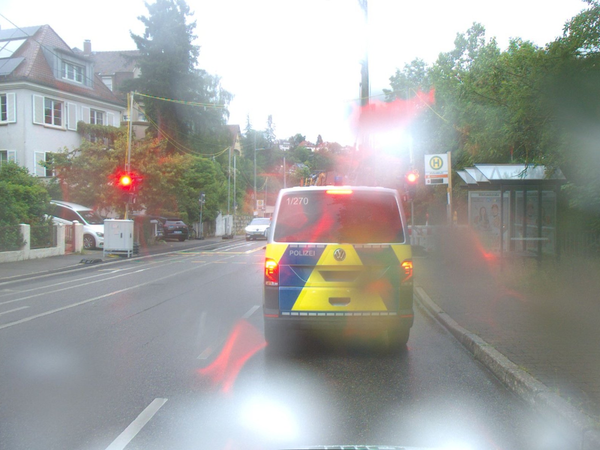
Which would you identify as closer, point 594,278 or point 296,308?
point 296,308

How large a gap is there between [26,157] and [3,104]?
3564 mm

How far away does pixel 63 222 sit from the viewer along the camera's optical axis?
27.1 meters

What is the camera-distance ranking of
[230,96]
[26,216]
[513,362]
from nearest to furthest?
[513,362] → [26,216] → [230,96]

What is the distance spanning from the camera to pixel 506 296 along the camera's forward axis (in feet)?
37.3

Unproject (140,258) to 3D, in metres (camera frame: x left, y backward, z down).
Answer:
(5.96, -22.85, 1.17)

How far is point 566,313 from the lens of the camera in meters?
9.46

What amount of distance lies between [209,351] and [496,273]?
32.8 ft

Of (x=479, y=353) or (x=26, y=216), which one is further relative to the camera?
(x=26, y=216)

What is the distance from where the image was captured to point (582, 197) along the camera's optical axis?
58.9ft

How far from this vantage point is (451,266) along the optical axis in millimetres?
17802

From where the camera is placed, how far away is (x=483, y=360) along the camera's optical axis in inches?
269

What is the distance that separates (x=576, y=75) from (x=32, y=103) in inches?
1166

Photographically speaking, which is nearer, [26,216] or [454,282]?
[454,282]

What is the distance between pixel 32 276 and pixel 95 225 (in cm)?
1154

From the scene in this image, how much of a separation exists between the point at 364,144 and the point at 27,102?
1222 inches

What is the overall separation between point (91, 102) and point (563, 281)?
33.8 meters

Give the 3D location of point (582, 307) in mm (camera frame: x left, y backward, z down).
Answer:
(-4679, -9844, 1304)

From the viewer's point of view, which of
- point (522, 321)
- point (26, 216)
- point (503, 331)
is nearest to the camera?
point (503, 331)

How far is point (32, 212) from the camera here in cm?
2114

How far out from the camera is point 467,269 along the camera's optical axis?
667 inches

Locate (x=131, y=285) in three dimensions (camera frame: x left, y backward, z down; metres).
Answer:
(3.78, -13.80, 1.31)

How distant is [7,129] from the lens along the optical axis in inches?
1361
